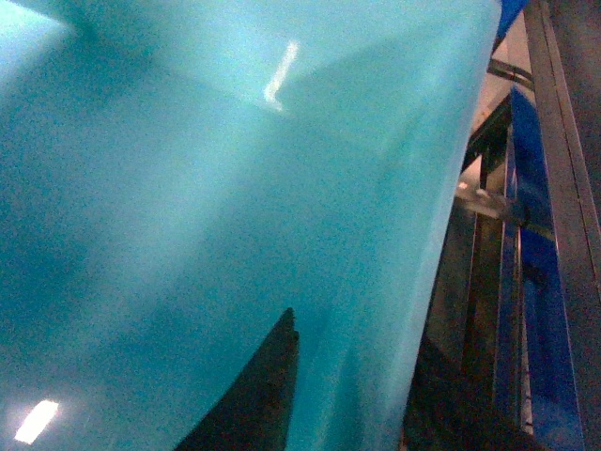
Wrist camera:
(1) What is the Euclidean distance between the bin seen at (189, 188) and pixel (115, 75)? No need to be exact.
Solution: Pixel (115, 75) lies at a distance from the bin seen at (189, 188) of about 8 cm.
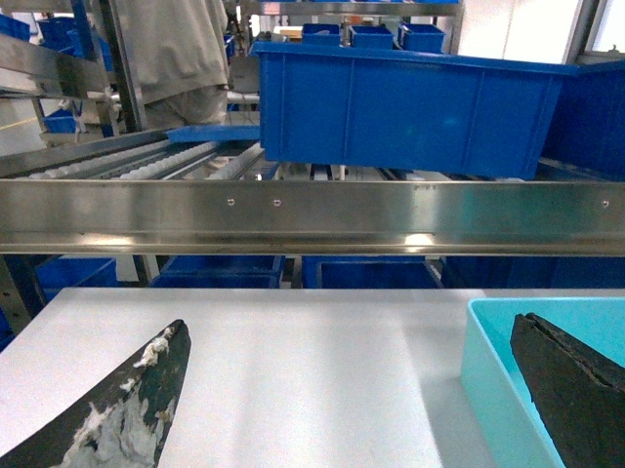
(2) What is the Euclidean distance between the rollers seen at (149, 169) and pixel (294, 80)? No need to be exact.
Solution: Pixel (294, 80) lies at a distance from the rollers seen at (149, 169) of about 34 cm.
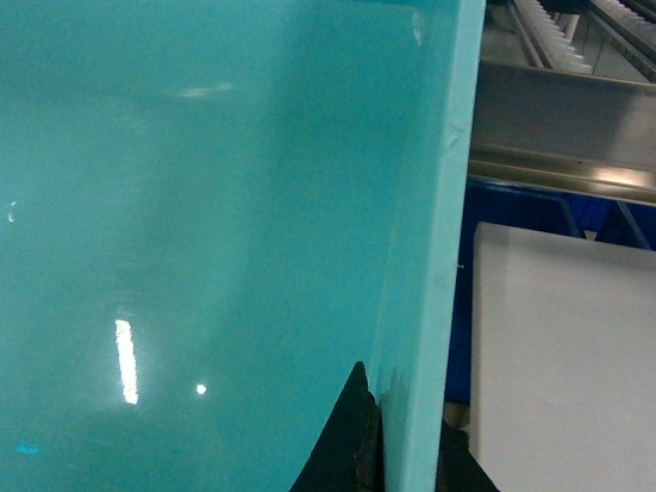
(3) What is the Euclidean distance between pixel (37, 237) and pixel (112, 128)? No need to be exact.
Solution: Pixel (112, 128) lies at a distance from pixel (37, 237) of about 5 cm.
